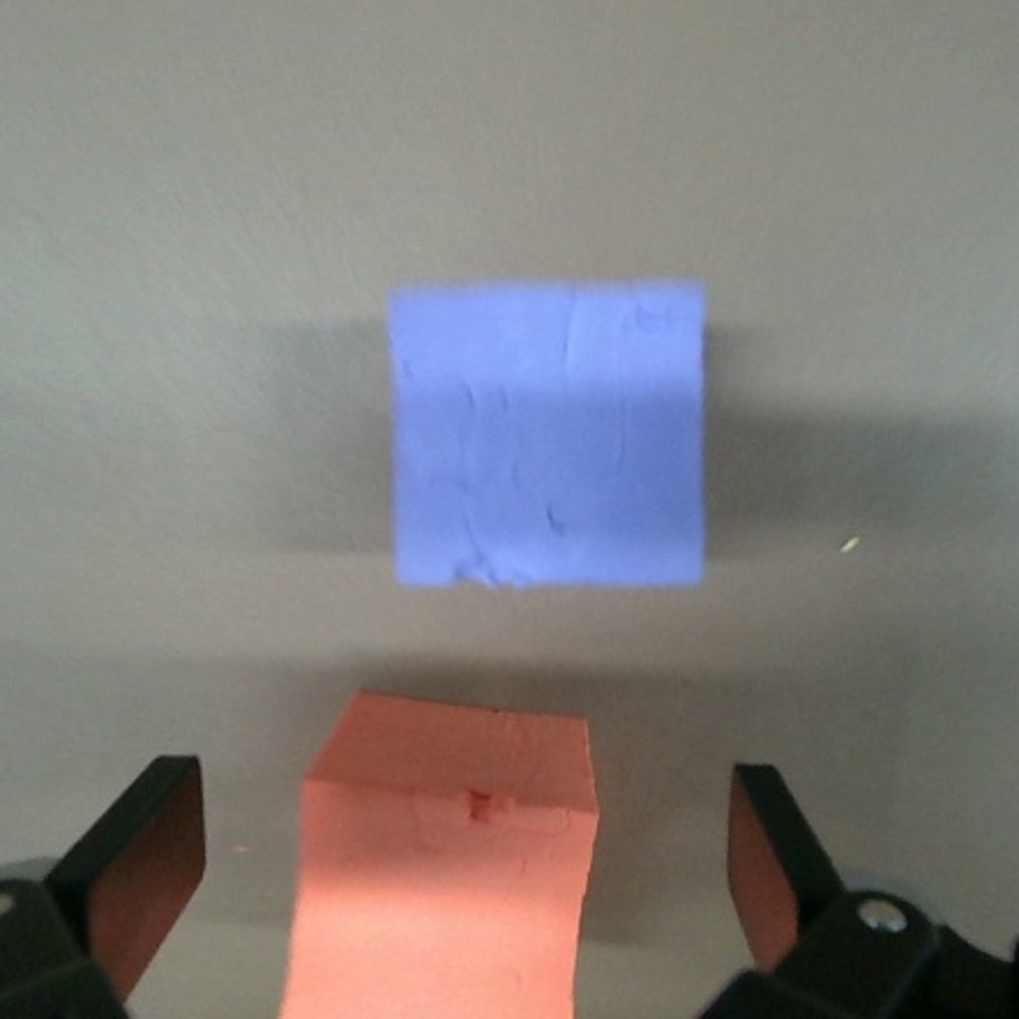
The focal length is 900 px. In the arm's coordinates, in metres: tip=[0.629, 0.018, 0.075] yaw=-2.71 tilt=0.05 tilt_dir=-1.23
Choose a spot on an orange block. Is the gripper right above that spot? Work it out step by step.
Orange block: at (450, 867)
Going straight down, the gripper lands at: (480, 722)
Gap right in the picture ~ -0.004 m
Gap up in the picture ~ -0.019 m
Picture right, in the arm's axes = (cos(yaw), sin(yaw)) = (cos(-2.71), sin(-2.71)) = (-0.908, -0.418)
Picture up, in the arm's axes = (-sin(yaw), cos(yaw)) = (0.418, -0.908)
Move = gap right * picture right + gap up * picture up = -0.004 * (-0.908, -0.418) + (-0.019) * (0.418, -0.908) = (-0.004, 0.019) m
New position = tip + move = (0.629, 0.018) + (-0.004, 0.019) = (0.625, 0.037) m
Length of the move = sqrt((-0.004)**2 + 0.019**2) = 0.019 m
Lined up (within 0.02 m)? 0.019 < 0.02, so yes
